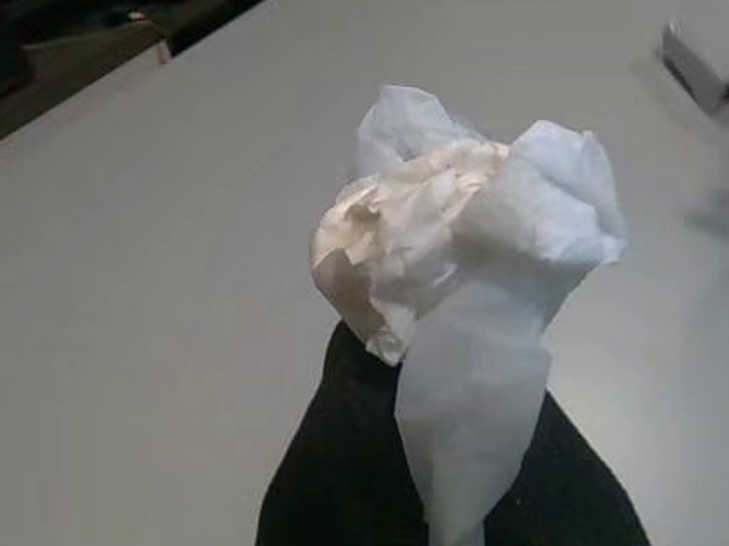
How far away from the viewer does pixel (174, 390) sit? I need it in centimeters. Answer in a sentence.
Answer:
The depth of pixel (174, 390) is 29.0 centimetres.
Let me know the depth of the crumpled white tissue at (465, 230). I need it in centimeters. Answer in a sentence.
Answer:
The z-distance from the camera to the crumpled white tissue at (465, 230) is 6.7 centimetres.
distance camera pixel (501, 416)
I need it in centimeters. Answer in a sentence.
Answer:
The range from the camera to pixel (501, 416) is 6.2 centimetres.
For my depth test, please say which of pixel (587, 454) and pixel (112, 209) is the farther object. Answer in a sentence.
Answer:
As for pixel (587, 454) and pixel (112, 209), the farther away is pixel (112, 209).
